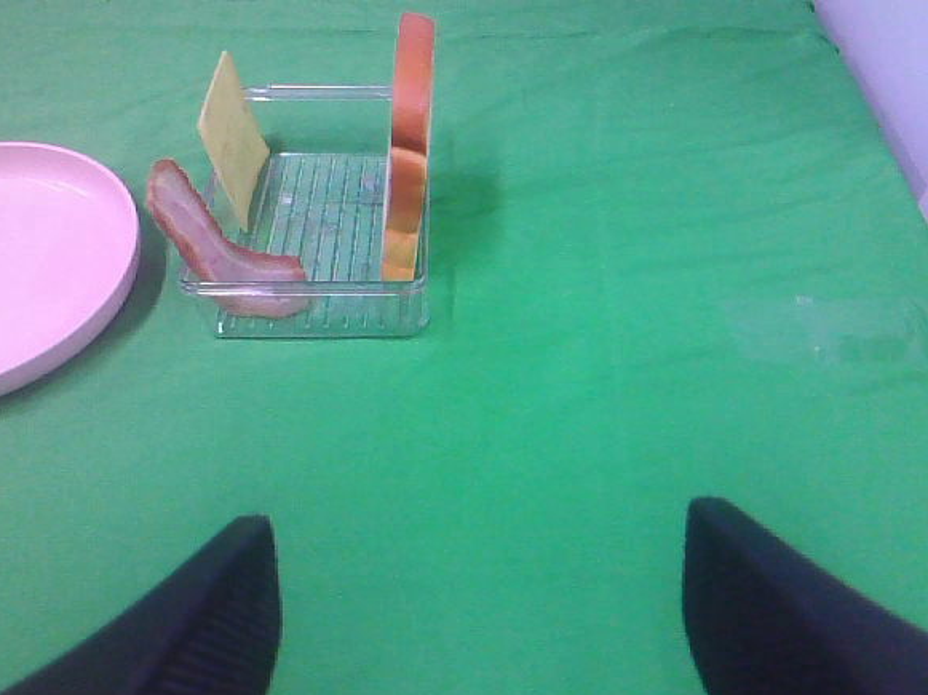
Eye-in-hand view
**Question:** The bacon at pixel x=179, y=211 is how far from the camera?
**Answer:** about 16.8 inches

**Question:** Operator question: is the bacon at pixel x=179, y=211 on the right of the gripper? Answer yes or no.
**Answer:** no

